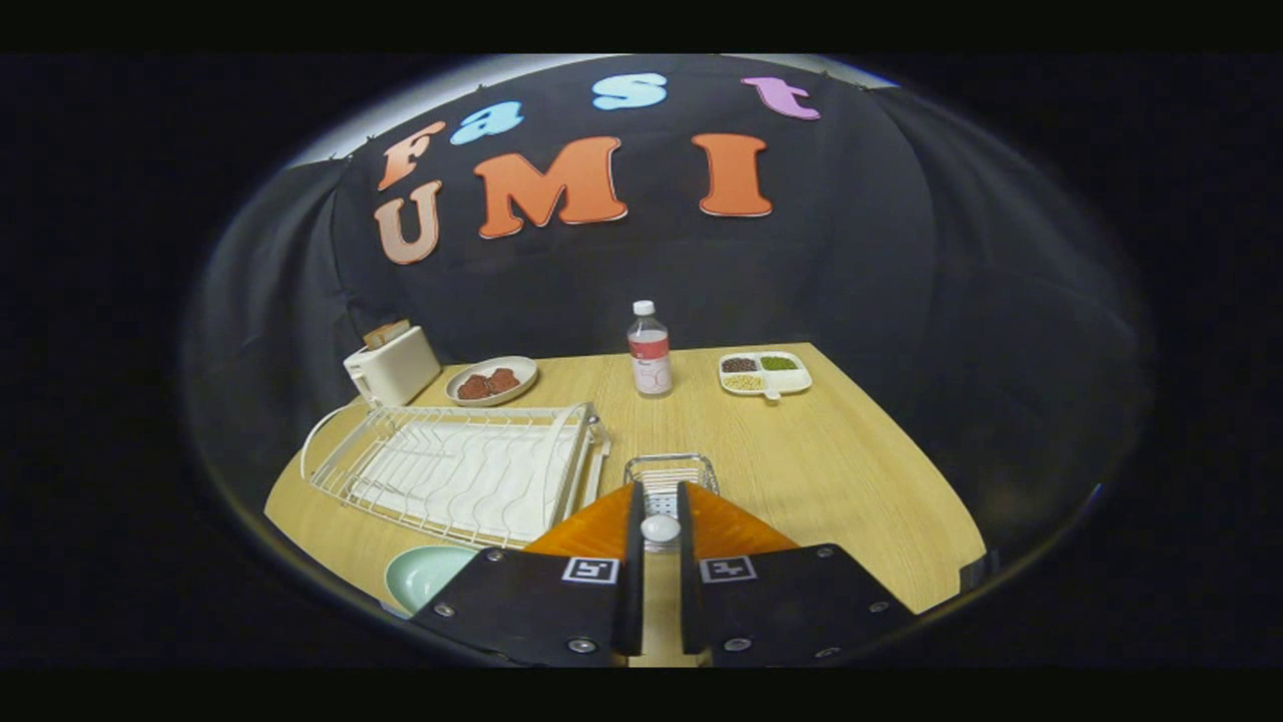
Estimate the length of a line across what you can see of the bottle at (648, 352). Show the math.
True size ~ 16.4 cm
Edge pixels: (645, 300), (652, 396)
Size in the image = sqrt((652 - 645)**2 + (396 - 300)**2) = 96 px
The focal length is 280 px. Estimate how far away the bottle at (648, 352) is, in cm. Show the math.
Depth = focal length * true size / size in the image = 280 * 16.4 / 96 = 47.8 cm
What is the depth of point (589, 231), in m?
0.578
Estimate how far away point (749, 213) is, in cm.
53.3
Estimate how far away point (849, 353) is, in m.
0.697
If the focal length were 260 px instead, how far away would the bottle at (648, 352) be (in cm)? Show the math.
Depth = focal length * true size / size in the image = 260 * 16.4 / 96 = 44.4 cm
